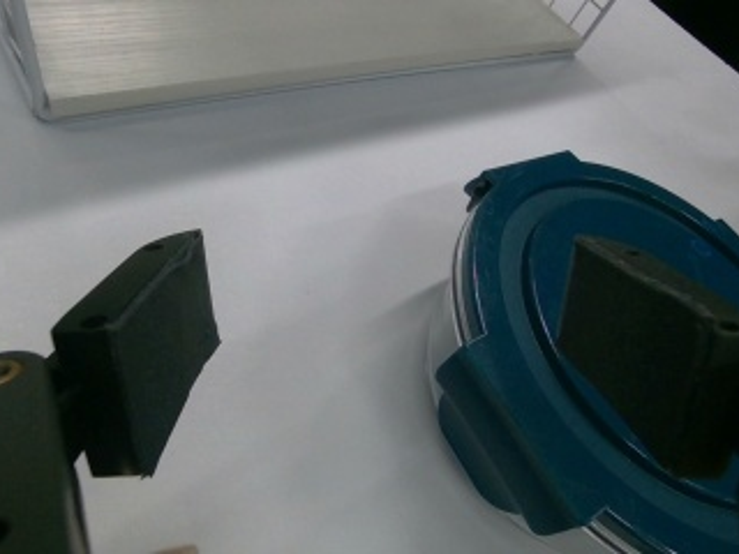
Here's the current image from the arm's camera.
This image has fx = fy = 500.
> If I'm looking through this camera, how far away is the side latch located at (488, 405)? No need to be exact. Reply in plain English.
It's about 13cm away.
